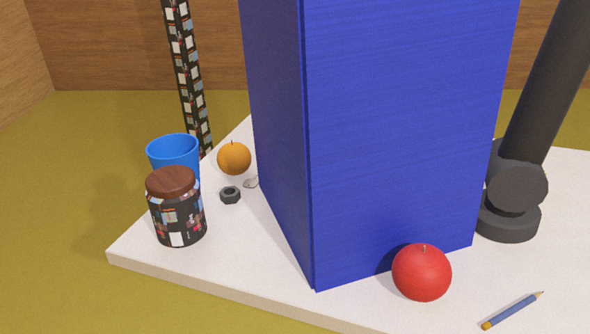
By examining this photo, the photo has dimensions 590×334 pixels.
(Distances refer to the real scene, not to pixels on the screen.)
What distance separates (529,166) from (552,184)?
0.750 ft

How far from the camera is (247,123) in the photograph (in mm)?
1072

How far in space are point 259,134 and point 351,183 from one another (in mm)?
235

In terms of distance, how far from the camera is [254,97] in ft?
2.36

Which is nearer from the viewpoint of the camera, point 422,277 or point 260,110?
point 422,277

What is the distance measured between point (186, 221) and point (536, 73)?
1.695 feet

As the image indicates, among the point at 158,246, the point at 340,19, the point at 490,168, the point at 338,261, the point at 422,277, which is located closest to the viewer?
the point at 340,19

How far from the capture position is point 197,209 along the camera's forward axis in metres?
0.71

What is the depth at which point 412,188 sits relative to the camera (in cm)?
59.6

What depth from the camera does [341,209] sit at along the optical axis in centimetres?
57.5

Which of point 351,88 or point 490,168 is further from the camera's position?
point 490,168

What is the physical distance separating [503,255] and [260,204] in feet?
1.27

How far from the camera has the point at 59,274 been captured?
6.537ft

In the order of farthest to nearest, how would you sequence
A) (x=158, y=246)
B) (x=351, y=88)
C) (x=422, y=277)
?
(x=158, y=246) > (x=422, y=277) > (x=351, y=88)

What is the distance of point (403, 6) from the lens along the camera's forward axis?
1.527 ft

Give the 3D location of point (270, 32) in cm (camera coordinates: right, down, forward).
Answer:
(-2.8, -15.7, 54.8)

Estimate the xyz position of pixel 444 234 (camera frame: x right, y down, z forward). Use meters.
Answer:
(0.210, 0.096, 0.663)

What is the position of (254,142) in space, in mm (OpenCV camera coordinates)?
(-68, -41, 803)

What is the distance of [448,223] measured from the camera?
654 mm

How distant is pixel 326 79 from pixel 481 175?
28.1cm

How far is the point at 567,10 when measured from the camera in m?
0.54

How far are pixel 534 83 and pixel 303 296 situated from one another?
405 millimetres

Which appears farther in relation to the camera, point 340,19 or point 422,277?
point 422,277
